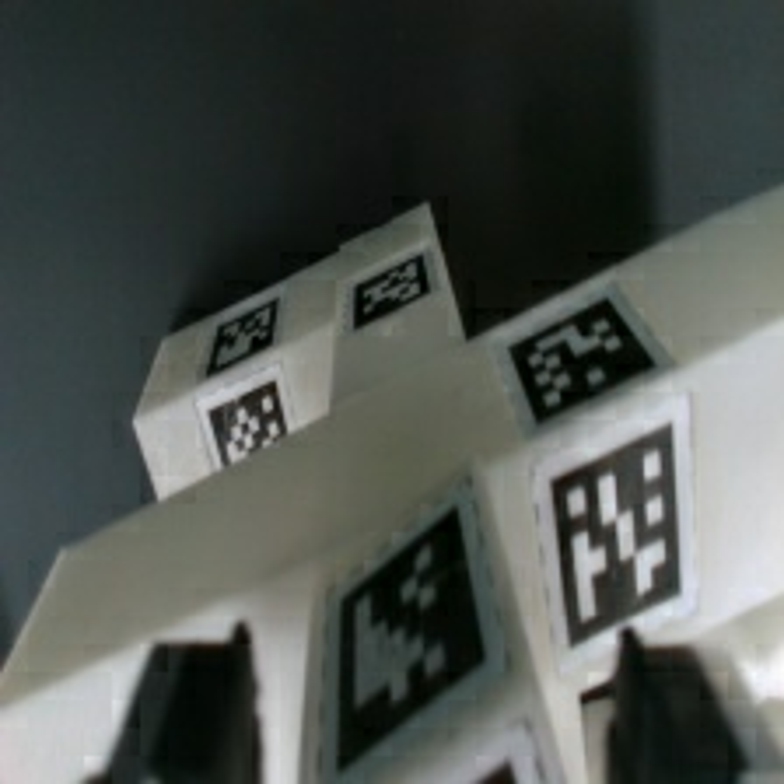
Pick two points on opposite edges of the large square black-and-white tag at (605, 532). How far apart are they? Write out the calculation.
Physical size ≈ 2.5 cm
Opposite edges: (545, 535), (692, 528)
Size in pixels = √((692 − 545)² + (535 − 528)²) = 147 px
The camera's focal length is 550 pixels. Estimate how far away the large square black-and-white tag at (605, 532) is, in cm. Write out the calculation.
Distance = focal length × physical size ÷ size in pixels = 550 × 2.5 ÷ 147 = 9.4 cm
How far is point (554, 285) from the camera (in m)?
0.19
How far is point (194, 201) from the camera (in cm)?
17.2
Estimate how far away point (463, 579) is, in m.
0.07
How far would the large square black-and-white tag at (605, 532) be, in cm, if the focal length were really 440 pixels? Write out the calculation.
Distance = focal length × physical size ÷ size in pixels = 440 × 2.5 ÷ 147 = 7.5 cm
